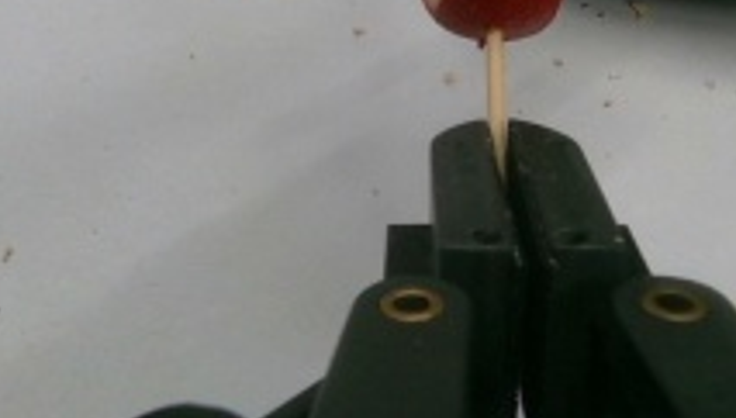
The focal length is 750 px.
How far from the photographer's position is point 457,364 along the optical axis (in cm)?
6.3

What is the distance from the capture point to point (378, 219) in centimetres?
14.6

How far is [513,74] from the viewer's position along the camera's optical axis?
16.8cm

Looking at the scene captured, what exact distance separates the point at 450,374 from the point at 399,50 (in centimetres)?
11.8

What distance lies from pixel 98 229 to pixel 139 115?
0.026 metres

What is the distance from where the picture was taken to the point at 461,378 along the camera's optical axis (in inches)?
2.40

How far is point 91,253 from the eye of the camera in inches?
5.46

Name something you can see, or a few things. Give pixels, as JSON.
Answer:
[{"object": "thin wooden skewer", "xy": [495, 81]}]

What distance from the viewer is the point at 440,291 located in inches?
2.87

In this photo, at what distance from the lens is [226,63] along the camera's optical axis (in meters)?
0.163

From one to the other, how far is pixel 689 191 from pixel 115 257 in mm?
115

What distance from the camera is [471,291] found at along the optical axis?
0.252 ft

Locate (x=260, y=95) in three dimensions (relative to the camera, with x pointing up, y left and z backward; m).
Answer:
(0.024, 0.022, -0.160)

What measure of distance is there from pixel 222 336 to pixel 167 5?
80mm

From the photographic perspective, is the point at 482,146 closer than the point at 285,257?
Yes

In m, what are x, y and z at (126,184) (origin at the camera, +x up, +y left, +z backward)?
(0.005, 0.046, -0.146)

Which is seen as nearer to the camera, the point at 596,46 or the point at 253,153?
the point at 253,153

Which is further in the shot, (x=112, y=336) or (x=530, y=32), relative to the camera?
(x=112, y=336)
